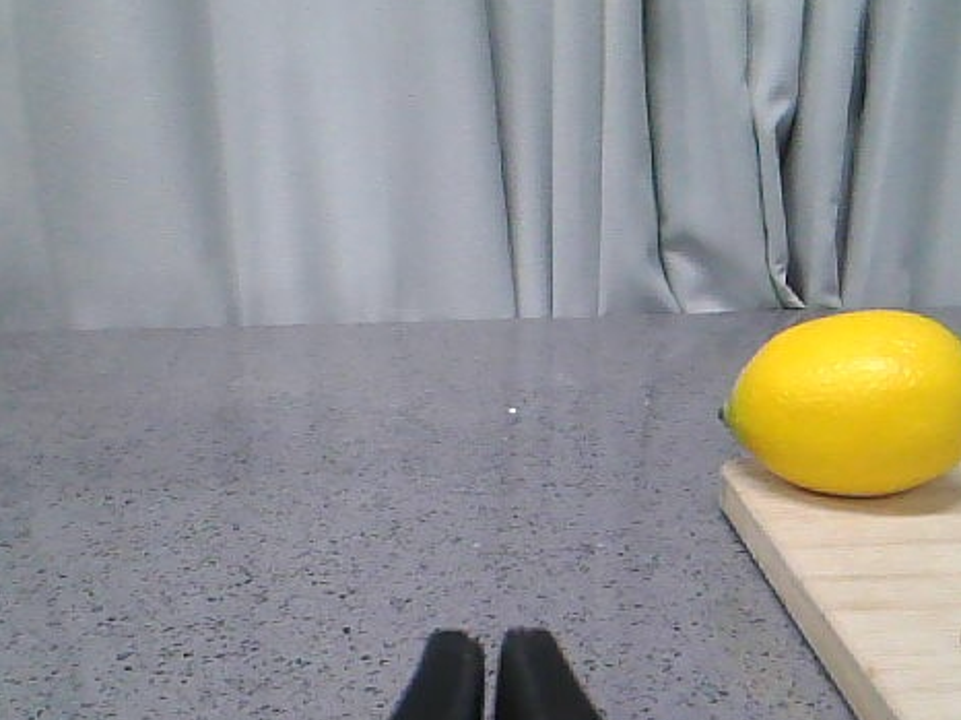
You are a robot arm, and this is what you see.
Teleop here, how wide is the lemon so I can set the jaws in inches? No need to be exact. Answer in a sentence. I'd estimate 3 in.
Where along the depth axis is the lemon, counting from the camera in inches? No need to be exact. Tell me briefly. About 14 in.
